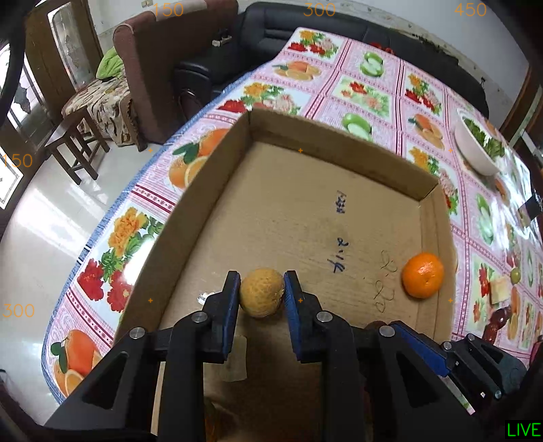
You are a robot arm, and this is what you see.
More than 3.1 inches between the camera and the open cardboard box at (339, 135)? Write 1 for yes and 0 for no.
1
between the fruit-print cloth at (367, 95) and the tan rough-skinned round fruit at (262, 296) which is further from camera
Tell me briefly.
The more distant is the fruit-print cloth.
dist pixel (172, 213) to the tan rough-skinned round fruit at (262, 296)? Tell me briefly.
2.8 inches
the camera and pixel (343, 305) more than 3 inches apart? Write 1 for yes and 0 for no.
1
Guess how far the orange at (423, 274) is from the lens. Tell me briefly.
That's 4.5 inches.
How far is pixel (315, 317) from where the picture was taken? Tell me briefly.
It's roughly 3.0 inches from the lens.
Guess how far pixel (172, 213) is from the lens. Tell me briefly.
Roughly 4.7 inches from the viewpoint.
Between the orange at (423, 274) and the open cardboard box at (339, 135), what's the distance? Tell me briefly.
Roughly 5.2 inches.
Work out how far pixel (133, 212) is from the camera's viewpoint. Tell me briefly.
It's about 6.3 inches away.
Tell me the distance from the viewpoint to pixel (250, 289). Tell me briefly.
Close to 4.2 inches.
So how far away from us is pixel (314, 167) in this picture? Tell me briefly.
Estimated at 7.3 inches.
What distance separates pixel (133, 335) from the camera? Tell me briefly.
Estimated at 2.4 inches.
